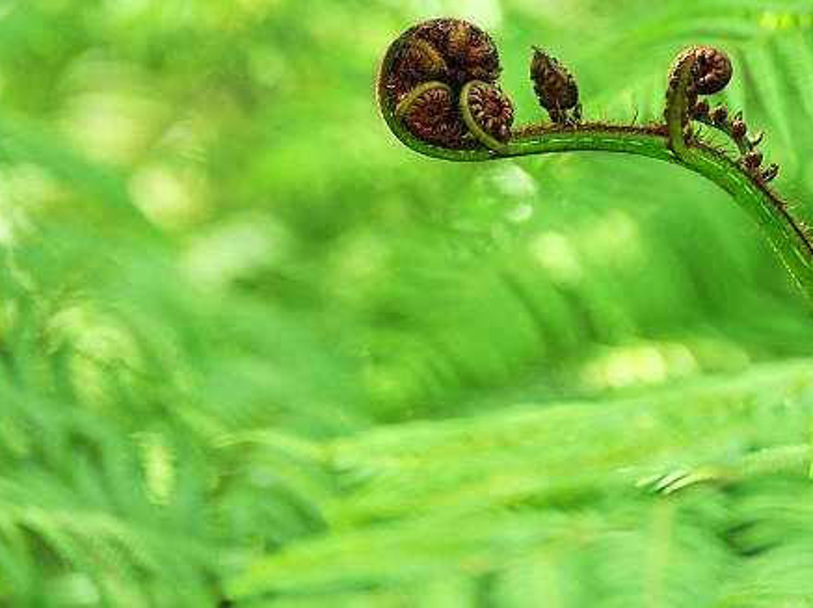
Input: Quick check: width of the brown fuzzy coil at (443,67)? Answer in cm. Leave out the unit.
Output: 4.0
